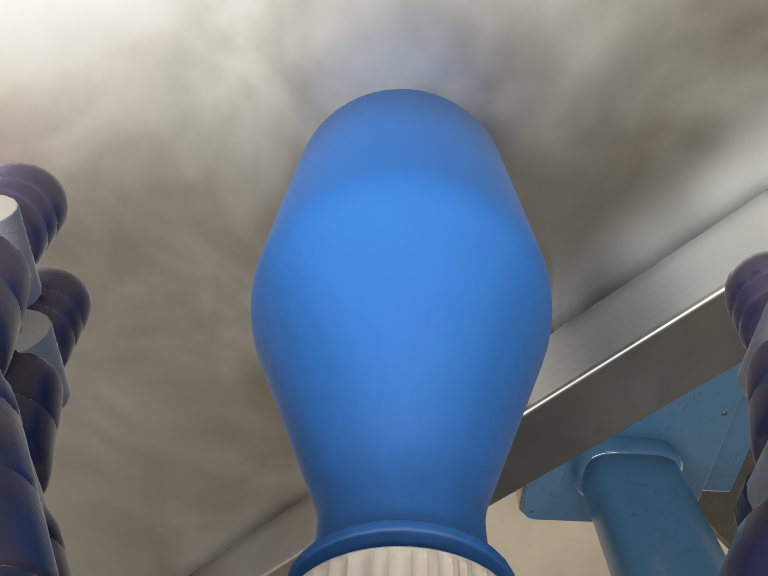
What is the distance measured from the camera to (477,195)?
0.121 m

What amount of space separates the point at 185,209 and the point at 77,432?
11.8 cm

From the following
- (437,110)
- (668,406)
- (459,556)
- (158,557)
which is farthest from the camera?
(668,406)

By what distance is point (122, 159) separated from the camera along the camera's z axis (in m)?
0.198

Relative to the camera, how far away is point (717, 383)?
0.999 meters

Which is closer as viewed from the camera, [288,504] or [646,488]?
[288,504]

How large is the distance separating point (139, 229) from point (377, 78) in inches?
3.74

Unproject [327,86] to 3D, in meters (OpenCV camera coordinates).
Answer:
(-0.017, -0.060, 0.185)

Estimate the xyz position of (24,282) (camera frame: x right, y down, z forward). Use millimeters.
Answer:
(-55, -1, 94)

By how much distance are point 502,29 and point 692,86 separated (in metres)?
0.059

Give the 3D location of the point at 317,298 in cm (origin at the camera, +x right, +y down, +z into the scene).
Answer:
(-1.1, 0.2, 10.6)

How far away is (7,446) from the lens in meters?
0.060

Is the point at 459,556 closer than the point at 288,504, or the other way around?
the point at 459,556

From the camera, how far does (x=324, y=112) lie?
189 millimetres

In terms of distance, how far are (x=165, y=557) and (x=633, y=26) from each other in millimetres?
296

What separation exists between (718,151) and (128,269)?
19.8 cm

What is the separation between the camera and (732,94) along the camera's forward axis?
7.23 inches

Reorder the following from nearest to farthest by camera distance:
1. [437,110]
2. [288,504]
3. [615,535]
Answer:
[437,110] → [288,504] → [615,535]

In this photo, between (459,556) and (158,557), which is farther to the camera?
(158,557)

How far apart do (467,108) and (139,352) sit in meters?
0.151

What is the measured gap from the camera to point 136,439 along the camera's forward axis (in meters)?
0.260

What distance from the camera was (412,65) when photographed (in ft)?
0.596

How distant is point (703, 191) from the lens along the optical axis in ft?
0.654
